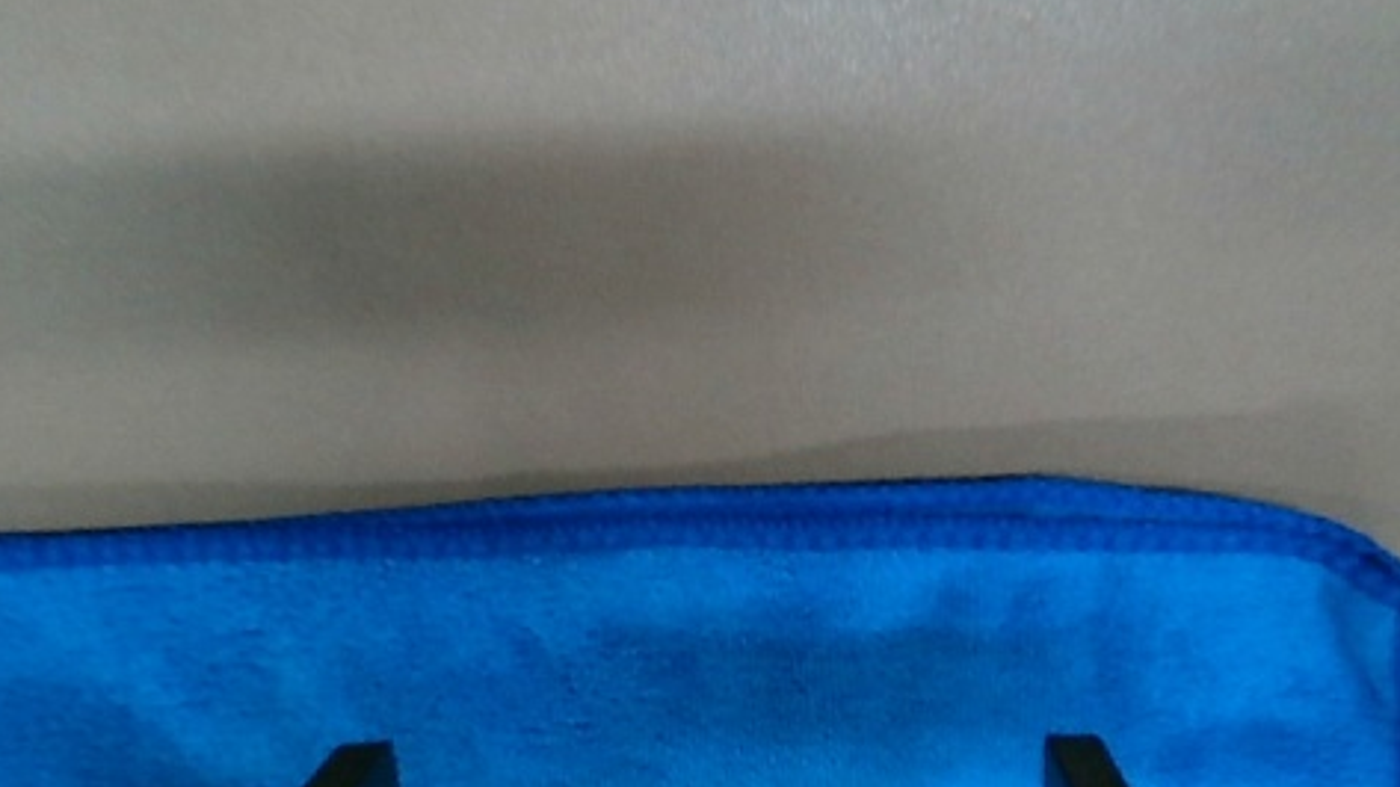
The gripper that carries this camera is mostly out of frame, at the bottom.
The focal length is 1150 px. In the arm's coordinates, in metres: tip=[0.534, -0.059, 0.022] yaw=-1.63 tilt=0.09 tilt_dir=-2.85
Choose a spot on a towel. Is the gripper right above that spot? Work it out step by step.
Towel: at (720, 729)
Going straight down, the gripper lands at: (725, 686)
Error right in the picture ≈ -0.001 m
Error up in the picture ≈ -0.008 m
Picture right, in the arm's axes = (cos(yaw), sin(yaw)) = (cos(-1.63), sin(-1.63)) = (-0.059, -0.998)
Picture up, in the arm's axes = (-sin(yaw), cos(yaw)) = (0.998, -0.059)
Move = error right * picture right + error up * picture up = -0.001 * (-0.059, -0.998) + (-0.008) * (0.998, -0.059) = (-0.008, 0.001) m
Target = tip + move = (0.534, -0.059) + (-0.008, 0.001) = (0.526, -0.058) m
Length of the move = sqrt((-0.008)^2 + 0.001^2) = 0.008 m
Lined up (within 0.02 m)? 0.008 < 0.02, so yes
